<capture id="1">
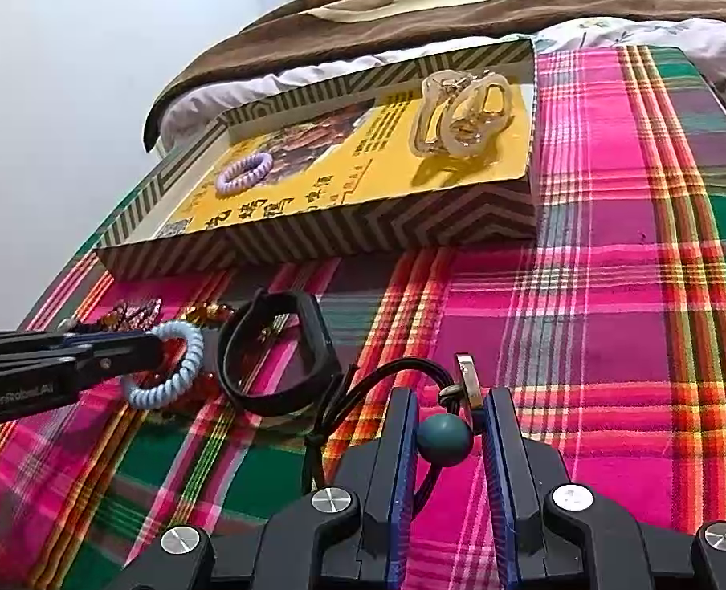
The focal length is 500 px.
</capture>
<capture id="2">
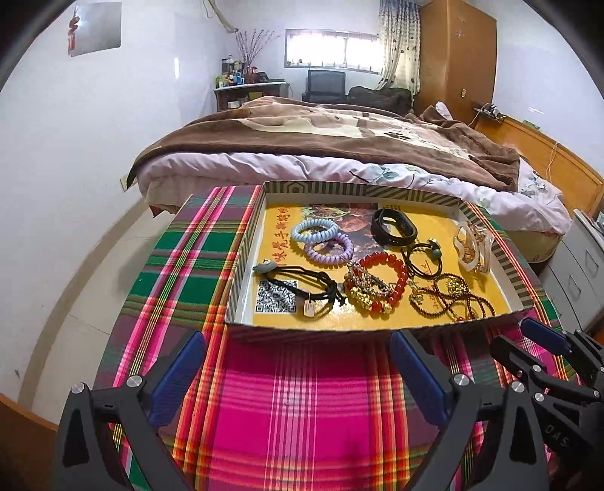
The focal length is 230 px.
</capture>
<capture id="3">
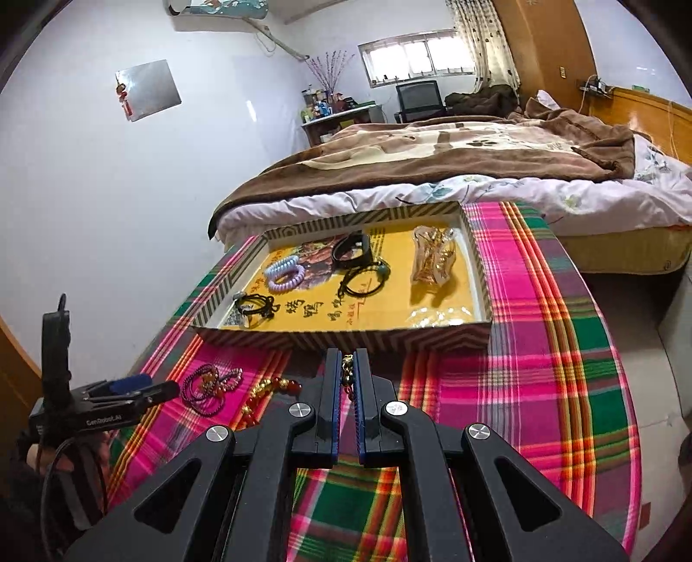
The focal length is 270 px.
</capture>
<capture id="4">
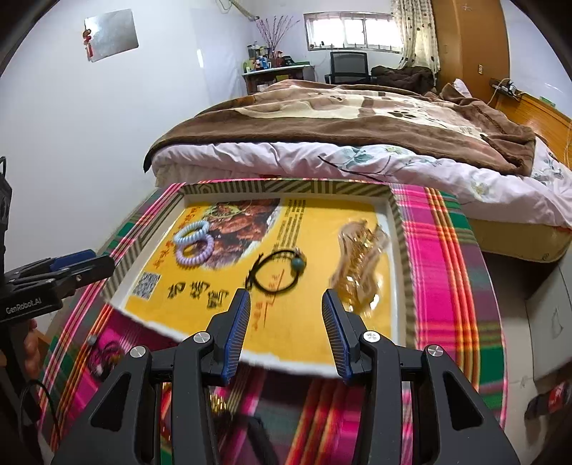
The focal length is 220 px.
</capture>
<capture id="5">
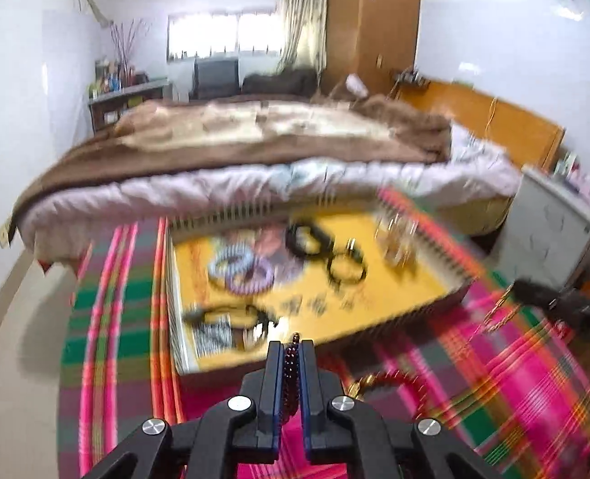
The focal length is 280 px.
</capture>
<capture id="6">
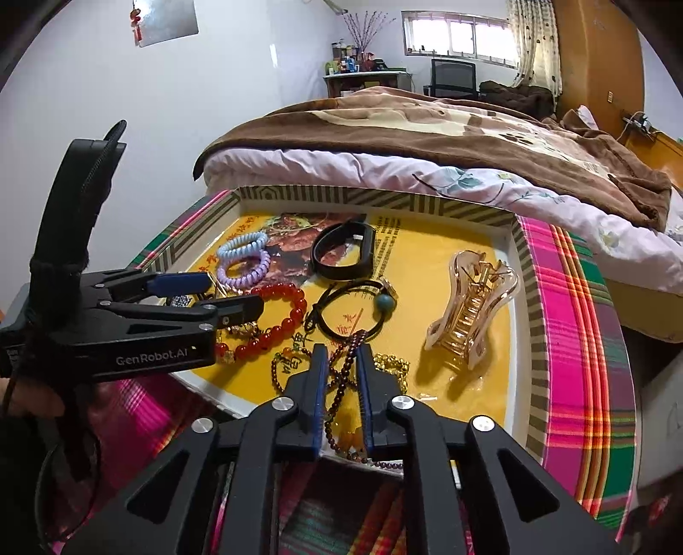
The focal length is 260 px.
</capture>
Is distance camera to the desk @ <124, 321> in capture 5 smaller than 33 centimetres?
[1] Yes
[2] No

[1] Yes

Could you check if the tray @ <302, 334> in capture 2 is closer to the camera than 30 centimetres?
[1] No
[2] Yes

[2] Yes

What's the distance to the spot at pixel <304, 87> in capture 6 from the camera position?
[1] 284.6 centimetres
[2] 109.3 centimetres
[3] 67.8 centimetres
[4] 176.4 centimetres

[4] 176.4 centimetres

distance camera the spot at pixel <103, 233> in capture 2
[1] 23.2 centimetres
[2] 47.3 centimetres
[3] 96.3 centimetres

[3] 96.3 centimetres

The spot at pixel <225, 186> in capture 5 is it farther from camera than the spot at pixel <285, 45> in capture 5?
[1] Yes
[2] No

[2] No

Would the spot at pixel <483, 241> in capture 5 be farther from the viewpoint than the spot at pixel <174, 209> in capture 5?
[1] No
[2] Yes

[2] Yes

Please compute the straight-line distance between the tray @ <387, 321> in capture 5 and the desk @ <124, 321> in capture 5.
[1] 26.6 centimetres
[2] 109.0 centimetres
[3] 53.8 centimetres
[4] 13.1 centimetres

[1] 26.6 centimetres

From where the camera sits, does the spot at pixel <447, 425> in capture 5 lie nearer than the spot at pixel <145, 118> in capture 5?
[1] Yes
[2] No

[1] Yes

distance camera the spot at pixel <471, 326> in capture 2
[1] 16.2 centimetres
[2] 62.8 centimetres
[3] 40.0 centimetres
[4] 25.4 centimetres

[1] 16.2 centimetres

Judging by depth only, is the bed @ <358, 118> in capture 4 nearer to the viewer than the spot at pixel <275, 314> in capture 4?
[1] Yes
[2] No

[2] No

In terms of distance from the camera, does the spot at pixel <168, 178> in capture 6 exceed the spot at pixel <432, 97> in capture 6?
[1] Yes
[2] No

[2] No

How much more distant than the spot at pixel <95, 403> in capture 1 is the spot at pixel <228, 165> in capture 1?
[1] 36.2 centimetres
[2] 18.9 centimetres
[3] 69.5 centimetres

[2] 18.9 centimetres

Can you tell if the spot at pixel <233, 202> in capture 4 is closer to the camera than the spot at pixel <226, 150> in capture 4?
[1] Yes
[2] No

[1] Yes

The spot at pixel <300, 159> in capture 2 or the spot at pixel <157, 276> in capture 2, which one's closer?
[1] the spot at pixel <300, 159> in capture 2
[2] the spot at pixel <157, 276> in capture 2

[2] the spot at pixel <157, 276> in capture 2

